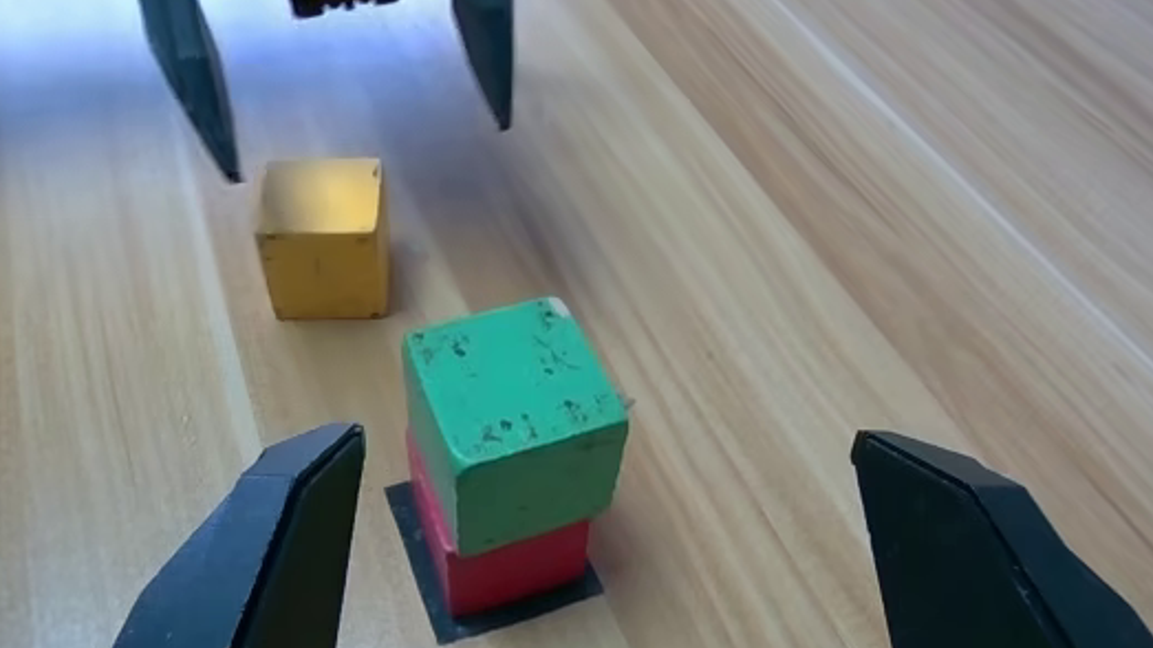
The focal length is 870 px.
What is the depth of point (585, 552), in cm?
23.8
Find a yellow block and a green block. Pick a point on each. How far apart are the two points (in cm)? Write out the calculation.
Yellow block: at (322, 241), depth ≈ 27.8 cm
Green block: at (516, 417), depth ≈ 19.1 cm
Gap in the image plane ≈ 8.5 cm
Depth gap = 27.8 − 19.1 = 8.7 cm
Total distance = √(gap in the image plane² + depth gap²) = √(8.5² + 8.7²) = 12.2 cm
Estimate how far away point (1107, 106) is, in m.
0.411
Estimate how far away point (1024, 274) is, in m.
0.343
